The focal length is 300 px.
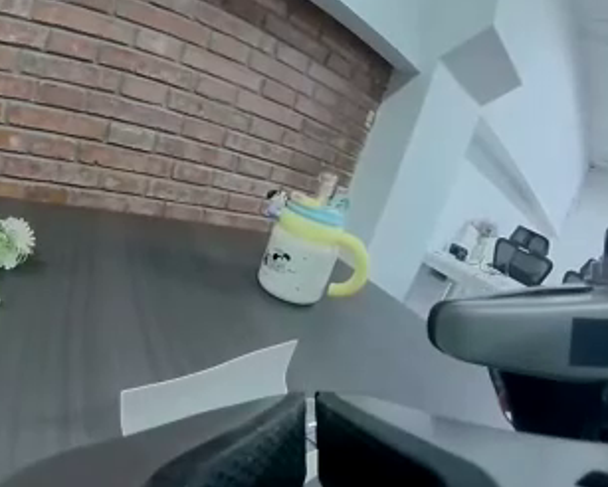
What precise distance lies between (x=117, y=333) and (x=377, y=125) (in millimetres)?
1042

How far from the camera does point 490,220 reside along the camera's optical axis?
5.970 feet

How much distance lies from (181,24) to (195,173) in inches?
14.93

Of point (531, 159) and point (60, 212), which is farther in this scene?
point (531, 159)

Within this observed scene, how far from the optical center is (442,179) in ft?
3.757

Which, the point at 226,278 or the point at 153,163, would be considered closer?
the point at 226,278

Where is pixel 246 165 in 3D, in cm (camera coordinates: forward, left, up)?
(85.7, 16.9, 23.1)

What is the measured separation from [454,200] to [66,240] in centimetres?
182.2

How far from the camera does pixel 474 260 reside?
6.036ft

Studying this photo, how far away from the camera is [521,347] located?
88mm

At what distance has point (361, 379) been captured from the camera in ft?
1.137

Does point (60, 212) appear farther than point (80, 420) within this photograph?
Yes

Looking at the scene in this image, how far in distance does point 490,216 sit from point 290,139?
74.74 inches

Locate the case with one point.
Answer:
[201, 390]

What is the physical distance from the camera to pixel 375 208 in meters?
1.031

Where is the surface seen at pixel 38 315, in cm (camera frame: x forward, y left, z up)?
(24.1, 27.1, -7.2)

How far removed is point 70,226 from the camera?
43.3 centimetres

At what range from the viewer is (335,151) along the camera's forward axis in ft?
3.350
